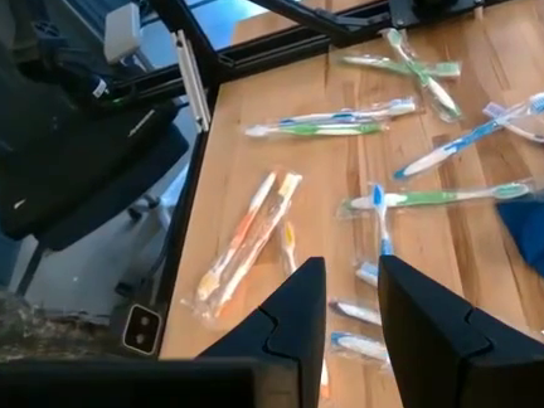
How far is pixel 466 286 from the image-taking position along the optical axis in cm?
34.6

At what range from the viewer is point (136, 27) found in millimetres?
1129

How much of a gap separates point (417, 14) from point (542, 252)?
0.389 metres

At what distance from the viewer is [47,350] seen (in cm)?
81.9

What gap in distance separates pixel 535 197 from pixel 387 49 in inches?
12.28

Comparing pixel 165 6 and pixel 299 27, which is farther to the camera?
pixel 299 27

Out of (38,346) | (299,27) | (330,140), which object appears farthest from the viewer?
(38,346)

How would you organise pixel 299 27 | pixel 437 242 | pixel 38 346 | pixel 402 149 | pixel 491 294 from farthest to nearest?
pixel 38 346
pixel 299 27
pixel 402 149
pixel 437 242
pixel 491 294

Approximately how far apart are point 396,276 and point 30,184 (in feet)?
4.587

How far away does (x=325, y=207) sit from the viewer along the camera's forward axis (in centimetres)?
45.9

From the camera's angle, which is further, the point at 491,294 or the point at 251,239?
the point at 251,239

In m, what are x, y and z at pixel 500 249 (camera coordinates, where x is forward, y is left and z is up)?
(0.349, -0.208, -0.042)

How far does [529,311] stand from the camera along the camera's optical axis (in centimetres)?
31.2

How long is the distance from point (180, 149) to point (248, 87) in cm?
64.9

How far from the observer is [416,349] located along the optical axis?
73 millimetres

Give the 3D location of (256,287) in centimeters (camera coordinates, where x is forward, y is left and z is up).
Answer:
(43.9, 1.5, -8.9)

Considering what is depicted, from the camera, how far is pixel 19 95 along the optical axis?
1.452 m

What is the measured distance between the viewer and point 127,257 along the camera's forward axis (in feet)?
6.047

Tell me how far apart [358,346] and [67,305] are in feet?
5.876

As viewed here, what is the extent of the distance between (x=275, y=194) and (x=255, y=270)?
0.097 meters

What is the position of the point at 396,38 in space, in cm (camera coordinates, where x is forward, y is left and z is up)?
(54.6, -17.3, 23.0)

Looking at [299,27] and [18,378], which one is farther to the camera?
[299,27]

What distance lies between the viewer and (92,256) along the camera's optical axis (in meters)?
1.949
